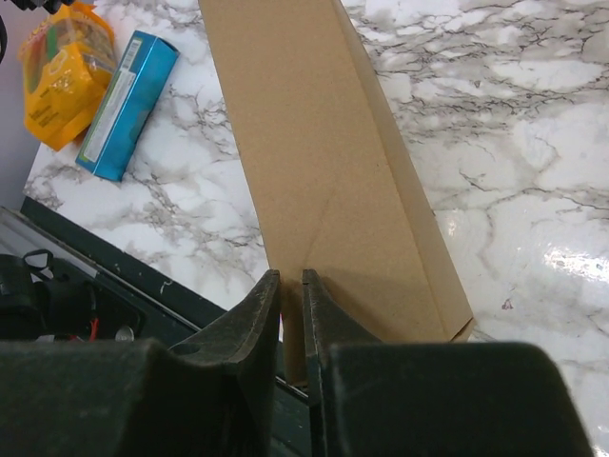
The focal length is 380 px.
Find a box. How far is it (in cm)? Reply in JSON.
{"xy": [148, 59], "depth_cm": 45.5}
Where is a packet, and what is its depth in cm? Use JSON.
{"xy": [67, 56], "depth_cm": 46.9}
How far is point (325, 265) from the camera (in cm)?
14.6
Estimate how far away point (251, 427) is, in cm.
7.5
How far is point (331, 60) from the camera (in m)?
0.159
